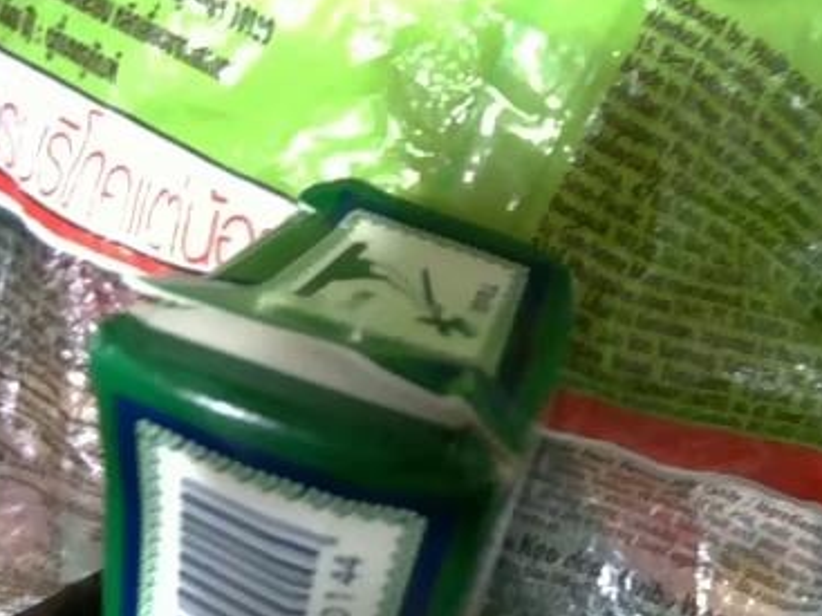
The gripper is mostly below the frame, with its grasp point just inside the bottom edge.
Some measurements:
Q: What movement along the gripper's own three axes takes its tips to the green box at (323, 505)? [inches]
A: left by 0.4 / up by 1.7 / back by 1.3
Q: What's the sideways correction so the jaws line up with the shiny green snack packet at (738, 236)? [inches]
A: right by 0.9
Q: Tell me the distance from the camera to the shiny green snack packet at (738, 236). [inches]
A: 3.0
